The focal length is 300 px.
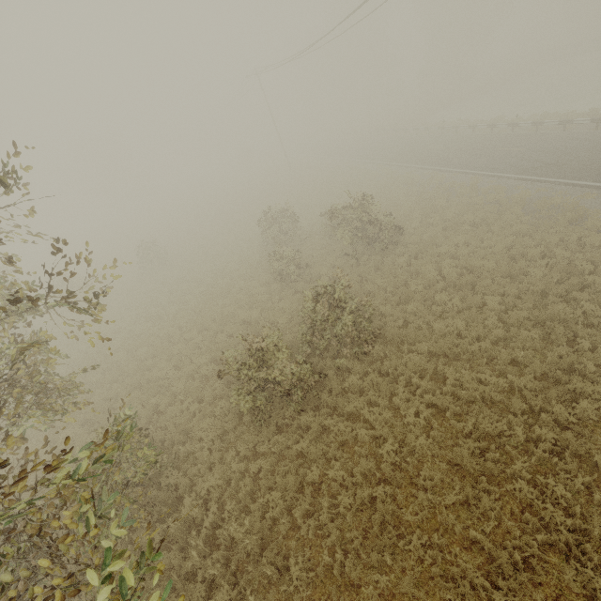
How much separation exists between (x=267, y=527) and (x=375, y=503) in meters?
2.89

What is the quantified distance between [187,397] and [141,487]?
392 centimetres

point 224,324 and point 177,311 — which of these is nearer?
point 224,324

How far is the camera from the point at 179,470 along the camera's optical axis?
10242mm

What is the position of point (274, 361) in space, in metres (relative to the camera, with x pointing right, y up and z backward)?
(-0.84, -1.97, -9.77)

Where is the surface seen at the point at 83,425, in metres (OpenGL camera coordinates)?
(-9.87, -5.69, -13.65)

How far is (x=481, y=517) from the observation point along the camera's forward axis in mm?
6492

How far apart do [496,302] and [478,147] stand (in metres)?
19.4

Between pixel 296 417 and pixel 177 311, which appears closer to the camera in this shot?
pixel 296 417

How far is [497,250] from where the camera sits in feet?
43.4

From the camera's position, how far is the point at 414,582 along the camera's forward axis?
20.3 ft

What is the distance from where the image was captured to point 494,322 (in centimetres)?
1054

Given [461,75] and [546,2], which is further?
[546,2]

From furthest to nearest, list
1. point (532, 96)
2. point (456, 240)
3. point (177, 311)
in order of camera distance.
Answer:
point (532, 96) > point (177, 311) > point (456, 240)

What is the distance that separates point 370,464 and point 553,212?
1483 cm

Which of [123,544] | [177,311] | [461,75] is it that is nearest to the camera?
[123,544]

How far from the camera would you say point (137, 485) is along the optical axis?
9.61 m

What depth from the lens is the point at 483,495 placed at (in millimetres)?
6742

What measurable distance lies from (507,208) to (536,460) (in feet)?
43.9

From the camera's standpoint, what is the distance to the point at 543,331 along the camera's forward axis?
32.3 ft

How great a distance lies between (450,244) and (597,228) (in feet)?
17.9
